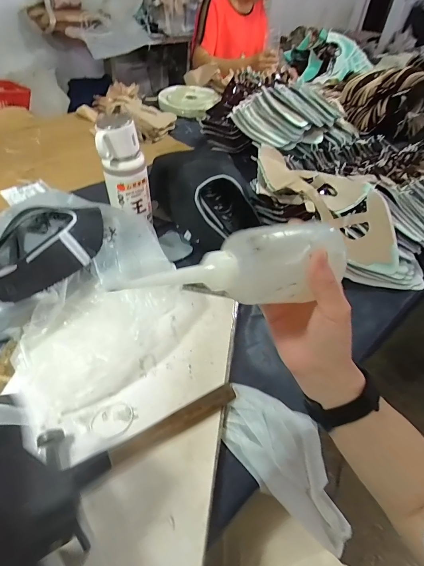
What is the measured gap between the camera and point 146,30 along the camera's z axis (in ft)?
6.354

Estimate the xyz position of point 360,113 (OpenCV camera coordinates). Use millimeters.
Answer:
(513, -586, 1104)

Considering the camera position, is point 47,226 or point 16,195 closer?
point 47,226

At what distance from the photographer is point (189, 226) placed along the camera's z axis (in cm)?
66.7

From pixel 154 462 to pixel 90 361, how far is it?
163 mm

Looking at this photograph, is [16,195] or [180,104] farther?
[180,104]

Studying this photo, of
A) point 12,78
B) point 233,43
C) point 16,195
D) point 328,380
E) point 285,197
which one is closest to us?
point 328,380

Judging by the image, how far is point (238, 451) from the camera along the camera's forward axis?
1.342ft

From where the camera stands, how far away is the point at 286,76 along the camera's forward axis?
3.093 feet

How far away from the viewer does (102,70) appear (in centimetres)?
209.1

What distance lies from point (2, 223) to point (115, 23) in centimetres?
196.1

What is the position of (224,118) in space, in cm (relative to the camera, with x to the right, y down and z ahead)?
(3.4, -45.9, 89.3)

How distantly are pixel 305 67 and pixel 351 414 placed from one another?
1.652 m

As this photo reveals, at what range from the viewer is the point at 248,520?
0.459 m

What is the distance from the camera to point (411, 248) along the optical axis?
66.4 cm

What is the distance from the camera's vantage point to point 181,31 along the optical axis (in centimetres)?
204.2

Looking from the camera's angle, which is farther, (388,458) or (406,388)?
(406,388)

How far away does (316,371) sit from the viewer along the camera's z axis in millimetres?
283

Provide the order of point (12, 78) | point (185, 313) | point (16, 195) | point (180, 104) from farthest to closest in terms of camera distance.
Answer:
point (12, 78), point (180, 104), point (16, 195), point (185, 313)

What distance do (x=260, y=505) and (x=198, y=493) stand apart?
0.151 meters

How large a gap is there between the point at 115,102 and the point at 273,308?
101.4 centimetres

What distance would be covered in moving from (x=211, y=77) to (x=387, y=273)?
39.25 inches

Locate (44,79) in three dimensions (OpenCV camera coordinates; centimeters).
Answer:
(-103.4, -125.3, 197.1)
